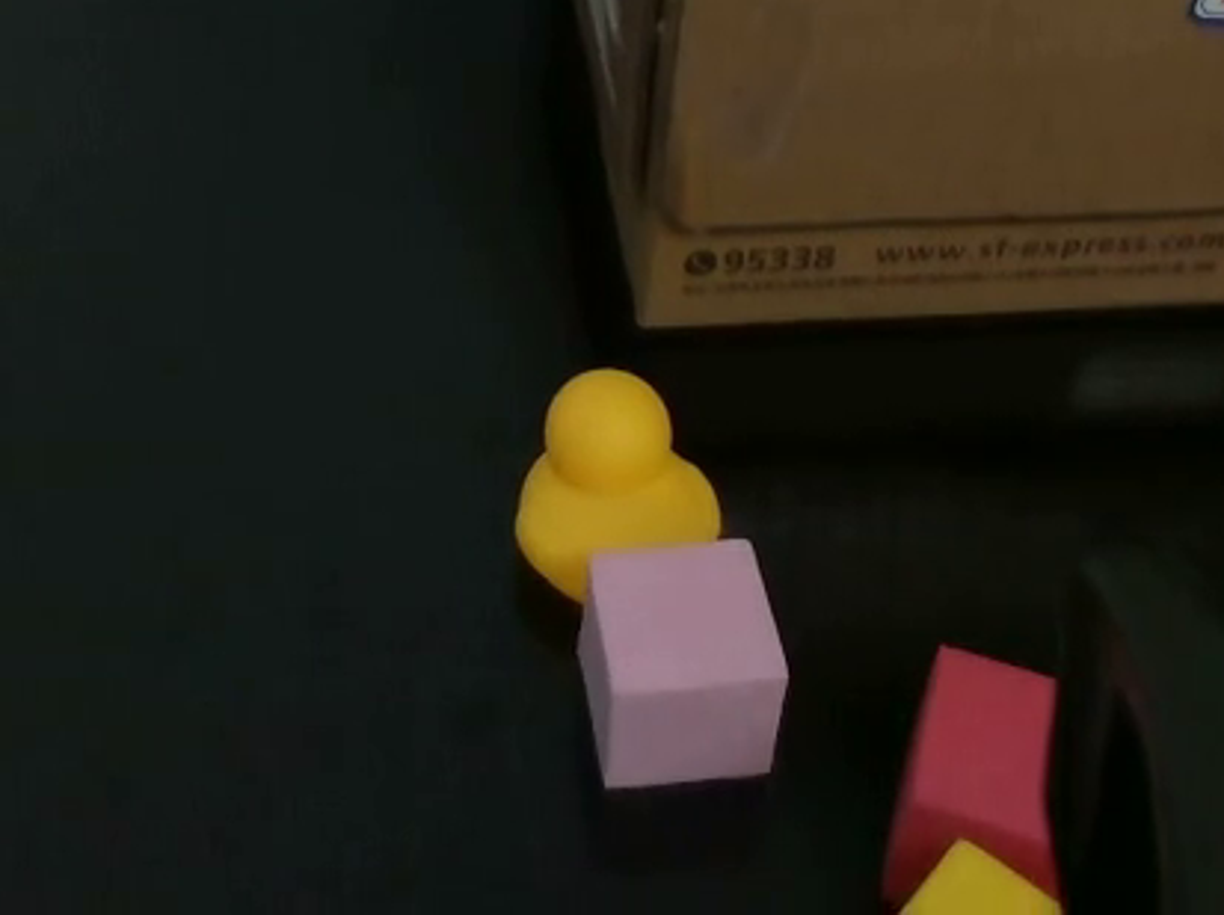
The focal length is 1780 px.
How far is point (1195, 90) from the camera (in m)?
0.43
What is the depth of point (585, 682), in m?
0.39
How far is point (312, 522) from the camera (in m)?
0.43
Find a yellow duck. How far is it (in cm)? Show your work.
Location: (612, 487)
Opposite edges: (558, 391), (628, 545)
Size in the image = sqrt((628 - 558)**2 + (545 - 391)**2) = 169 px
Physical size ~ 3.9 cm
Distance = focal length * physical size / size in the image = 1780 * 3.9 / 169 = 41.1 cm
